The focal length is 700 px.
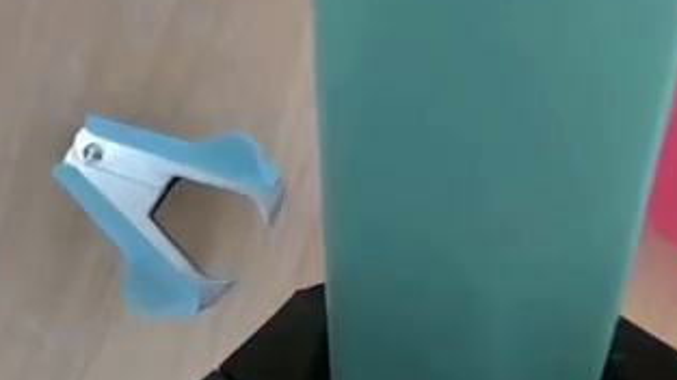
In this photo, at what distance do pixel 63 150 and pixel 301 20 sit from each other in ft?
0.244

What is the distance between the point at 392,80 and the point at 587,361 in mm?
37

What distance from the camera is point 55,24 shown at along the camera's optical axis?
0.184 m

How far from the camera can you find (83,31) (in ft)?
0.610

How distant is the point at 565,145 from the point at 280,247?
15.5 centimetres

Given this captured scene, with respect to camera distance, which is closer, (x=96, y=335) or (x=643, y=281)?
(x=96, y=335)

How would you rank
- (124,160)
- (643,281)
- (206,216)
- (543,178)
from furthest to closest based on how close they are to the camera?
(643,281)
(206,216)
(124,160)
(543,178)

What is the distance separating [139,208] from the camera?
0.178 meters

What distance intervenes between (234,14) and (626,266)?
15.5 centimetres

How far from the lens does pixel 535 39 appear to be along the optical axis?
5.1cm

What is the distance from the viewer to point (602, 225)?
2.38 inches

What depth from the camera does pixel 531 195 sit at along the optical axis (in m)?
0.059

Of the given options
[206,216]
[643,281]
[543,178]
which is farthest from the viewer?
[643,281]

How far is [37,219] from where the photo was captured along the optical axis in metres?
0.187

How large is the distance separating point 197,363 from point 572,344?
0.152 m

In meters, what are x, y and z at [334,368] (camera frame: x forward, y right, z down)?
(0.073, 0.000, 0.019)

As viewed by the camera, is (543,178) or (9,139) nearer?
(543,178)

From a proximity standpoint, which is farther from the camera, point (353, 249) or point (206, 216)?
point (206, 216)

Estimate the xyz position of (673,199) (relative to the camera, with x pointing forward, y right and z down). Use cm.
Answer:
(22.7, 11.1, 0.3)

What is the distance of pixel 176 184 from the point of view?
19.4 centimetres

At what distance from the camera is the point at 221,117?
0.650 feet

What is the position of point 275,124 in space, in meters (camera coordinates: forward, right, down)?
(0.203, -0.018, -0.019)
